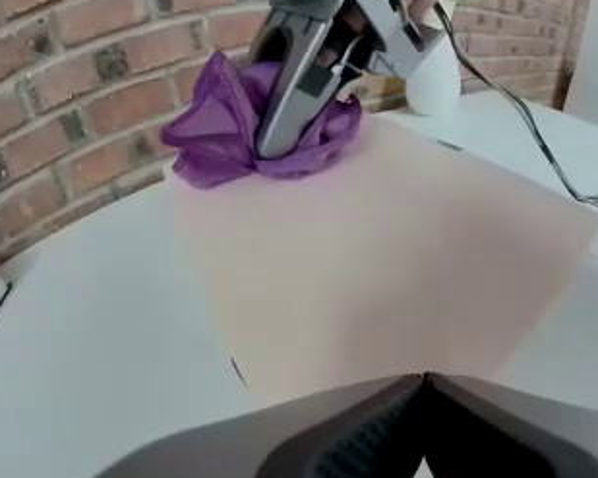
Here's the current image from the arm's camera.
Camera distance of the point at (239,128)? ~203 mm
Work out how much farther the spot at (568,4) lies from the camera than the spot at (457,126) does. ~131 mm
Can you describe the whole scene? A robot gripper is pressing or holding a crumpled purple cloth on a pale pink sheet that lies on a white table. Behind the table is a brick wall, and a dark cable runs along the right side. The dark fingers of another gripper show at the bottom edge.
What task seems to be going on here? A robot arm seems to be handling a purple cloth on the table, perhaps to wipe or move it.
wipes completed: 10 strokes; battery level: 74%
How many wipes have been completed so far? 10 strokes have been completed so far.
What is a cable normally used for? A cable is normally used to carry power or signals between devices.
